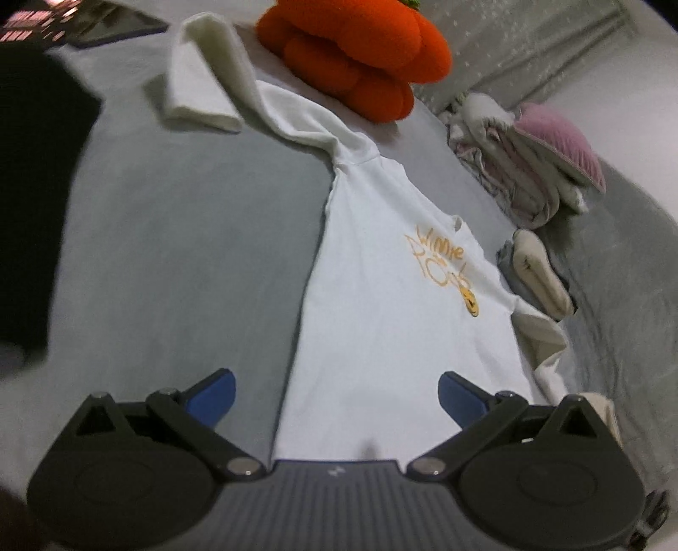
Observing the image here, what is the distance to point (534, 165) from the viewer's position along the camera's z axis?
0.920 m

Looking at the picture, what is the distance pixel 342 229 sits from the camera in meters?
0.258

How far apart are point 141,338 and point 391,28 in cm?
46.7

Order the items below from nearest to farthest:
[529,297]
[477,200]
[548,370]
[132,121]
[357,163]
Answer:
1. [132,121]
2. [357,163]
3. [548,370]
4. [529,297]
5. [477,200]

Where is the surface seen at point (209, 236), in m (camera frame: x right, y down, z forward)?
(-0.076, -0.036, 0.175)

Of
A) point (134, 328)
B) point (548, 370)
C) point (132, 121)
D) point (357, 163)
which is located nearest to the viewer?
point (134, 328)

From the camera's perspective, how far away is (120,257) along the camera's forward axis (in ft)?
0.432

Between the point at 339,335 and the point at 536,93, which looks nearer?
the point at 339,335

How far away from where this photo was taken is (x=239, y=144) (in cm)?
23.6

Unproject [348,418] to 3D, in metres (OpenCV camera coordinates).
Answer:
(0.007, 0.068, 0.172)

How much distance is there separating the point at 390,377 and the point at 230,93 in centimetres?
29.4

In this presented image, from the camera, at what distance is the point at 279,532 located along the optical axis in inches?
1.64

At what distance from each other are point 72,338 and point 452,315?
322 mm

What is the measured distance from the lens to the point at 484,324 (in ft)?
1.195

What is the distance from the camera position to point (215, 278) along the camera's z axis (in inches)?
6.53

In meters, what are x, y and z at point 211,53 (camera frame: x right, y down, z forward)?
(-0.117, -0.229, 0.213)

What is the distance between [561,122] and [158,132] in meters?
1.261

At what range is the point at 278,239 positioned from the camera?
0.702 feet

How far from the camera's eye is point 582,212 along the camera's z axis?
1002mm

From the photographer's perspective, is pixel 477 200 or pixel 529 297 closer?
pixel 529 297

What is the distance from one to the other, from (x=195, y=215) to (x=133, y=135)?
0.275ft

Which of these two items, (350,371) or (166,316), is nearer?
(166,316)

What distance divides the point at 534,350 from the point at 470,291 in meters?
0.221
